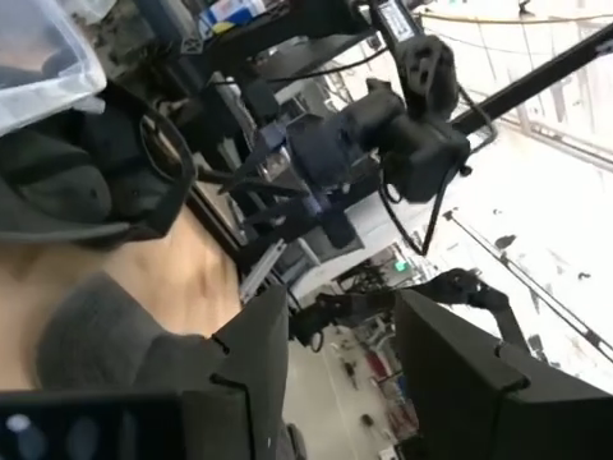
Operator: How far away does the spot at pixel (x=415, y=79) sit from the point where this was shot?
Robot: In camera coordinates, the spot at pixel (x=415, y=79) has a depth of 405 millimeters.
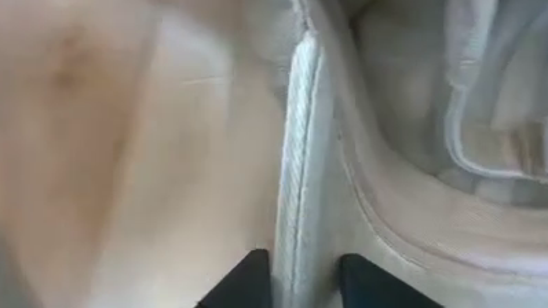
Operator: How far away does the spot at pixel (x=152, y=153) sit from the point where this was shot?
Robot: In camera coordinates, the spot at pixel (x=152, y=153) has a depth of 119 millimeters.
